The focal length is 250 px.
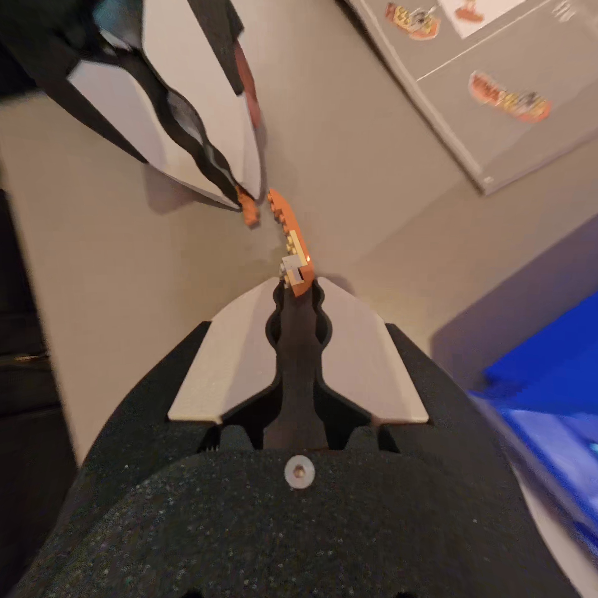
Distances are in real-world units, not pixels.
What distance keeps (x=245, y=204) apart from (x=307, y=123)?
0.075 meters

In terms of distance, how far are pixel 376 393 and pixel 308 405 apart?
9.5 cm

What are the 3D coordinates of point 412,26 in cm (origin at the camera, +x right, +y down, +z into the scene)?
(7.4, -17.8, 16.4)

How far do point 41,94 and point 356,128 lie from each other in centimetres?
29.4

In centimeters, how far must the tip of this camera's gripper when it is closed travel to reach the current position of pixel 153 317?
11.6

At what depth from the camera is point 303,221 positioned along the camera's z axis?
0.169 m

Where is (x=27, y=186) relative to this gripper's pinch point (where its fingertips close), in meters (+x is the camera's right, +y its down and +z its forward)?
(-0.241, -0.090, 0.079)

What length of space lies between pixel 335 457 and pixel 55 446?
0.811 ft

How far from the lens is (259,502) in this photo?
45 millimetres

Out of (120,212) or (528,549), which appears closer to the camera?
(528,549)

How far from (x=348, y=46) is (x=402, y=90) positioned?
0.054 m

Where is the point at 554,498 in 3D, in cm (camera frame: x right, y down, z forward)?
(12.7, 9.9, 12.4)

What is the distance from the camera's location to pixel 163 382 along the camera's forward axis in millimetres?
71

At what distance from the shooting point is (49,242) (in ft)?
0.691

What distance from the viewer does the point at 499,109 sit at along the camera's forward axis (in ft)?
0.496

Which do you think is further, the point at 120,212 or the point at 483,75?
the point at 120,212

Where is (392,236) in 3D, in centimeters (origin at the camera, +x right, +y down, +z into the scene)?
(5.8, -3.9, 15.6)

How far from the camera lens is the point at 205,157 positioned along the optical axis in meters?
0.151

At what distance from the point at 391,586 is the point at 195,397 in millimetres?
54

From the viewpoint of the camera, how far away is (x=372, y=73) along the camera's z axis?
6.76 inches

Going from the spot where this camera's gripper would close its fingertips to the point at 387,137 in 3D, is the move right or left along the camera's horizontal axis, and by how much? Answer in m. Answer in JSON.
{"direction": "right", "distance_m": 0.058}

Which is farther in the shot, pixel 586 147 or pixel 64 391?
pixel 64 391

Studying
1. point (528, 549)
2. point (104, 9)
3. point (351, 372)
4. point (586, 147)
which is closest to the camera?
point (528, 549)

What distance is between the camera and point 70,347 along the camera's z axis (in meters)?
0.195

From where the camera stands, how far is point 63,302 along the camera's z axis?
0.201 meters

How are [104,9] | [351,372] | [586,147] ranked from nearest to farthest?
[351,372] < [104,9] < [586,147]

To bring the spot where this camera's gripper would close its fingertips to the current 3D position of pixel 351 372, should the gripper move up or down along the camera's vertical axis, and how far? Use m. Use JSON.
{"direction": "down", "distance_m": 0.032}
